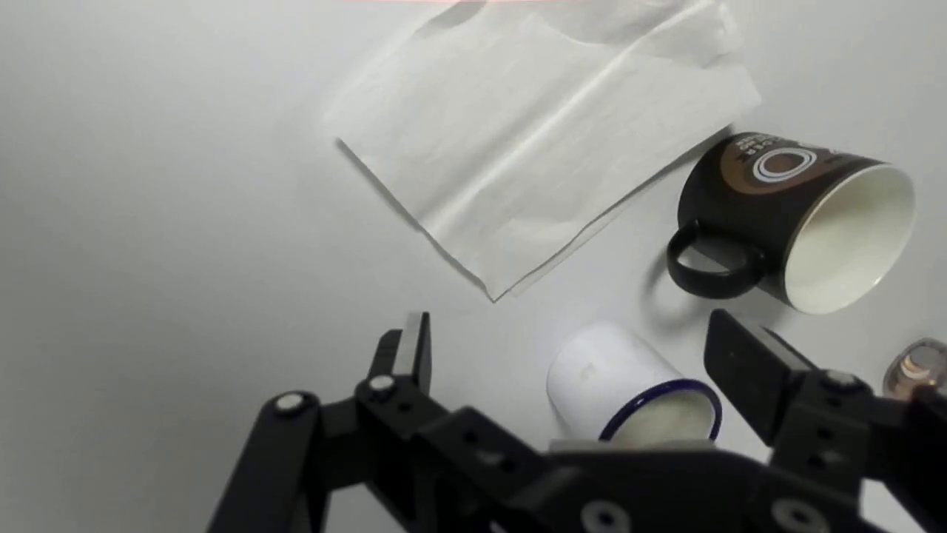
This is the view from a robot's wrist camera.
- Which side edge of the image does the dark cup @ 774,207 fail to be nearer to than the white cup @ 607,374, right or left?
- left
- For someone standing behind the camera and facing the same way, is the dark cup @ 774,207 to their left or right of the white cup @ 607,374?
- right
